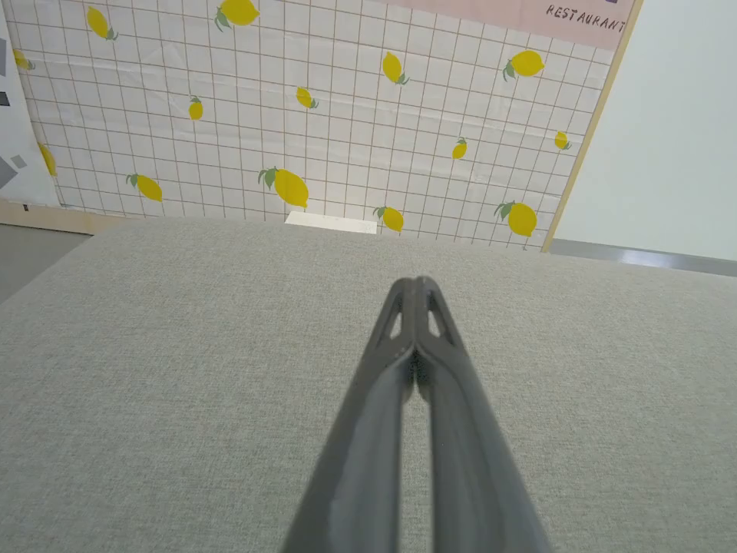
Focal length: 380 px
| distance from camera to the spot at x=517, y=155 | 86.5 cm |
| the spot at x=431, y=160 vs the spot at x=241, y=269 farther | the spot at x=431, y=160 |
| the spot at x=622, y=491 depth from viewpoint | 20.4 cm |
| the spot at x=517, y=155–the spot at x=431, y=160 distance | 20.7 cm |
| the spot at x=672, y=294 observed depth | 39.6 cm |
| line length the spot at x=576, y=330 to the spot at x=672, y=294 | 17.9 cm |
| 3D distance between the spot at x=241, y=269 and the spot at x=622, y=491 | 33.5 cm |
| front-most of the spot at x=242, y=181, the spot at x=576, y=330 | the spot at x=576, y=330 |
